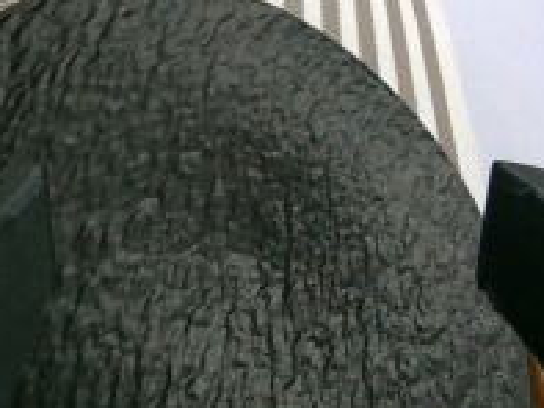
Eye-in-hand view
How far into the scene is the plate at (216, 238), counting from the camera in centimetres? 18.0 cm
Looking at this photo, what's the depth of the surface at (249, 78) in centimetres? 21.7 cm
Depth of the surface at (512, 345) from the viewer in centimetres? 22.0 cm
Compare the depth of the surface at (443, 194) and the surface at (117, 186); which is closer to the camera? the surface at (117, 186)
